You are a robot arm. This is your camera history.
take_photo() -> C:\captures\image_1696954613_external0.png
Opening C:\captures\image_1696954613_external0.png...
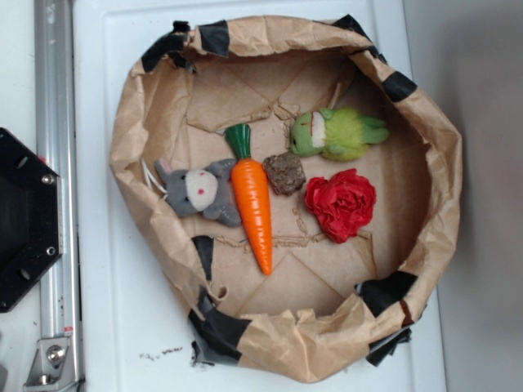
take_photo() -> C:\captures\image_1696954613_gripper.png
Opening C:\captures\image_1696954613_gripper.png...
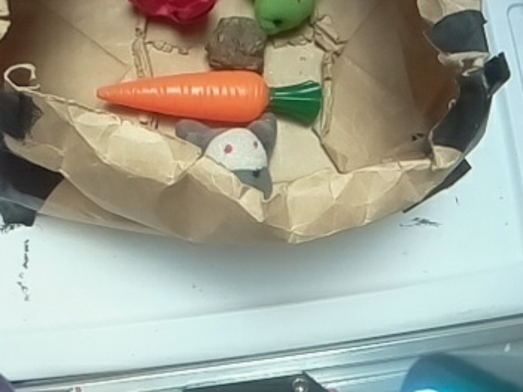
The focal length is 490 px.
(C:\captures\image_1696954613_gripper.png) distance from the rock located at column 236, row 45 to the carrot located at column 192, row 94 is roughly four centimetres
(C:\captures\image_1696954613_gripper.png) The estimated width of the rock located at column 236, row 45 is three centimetres.
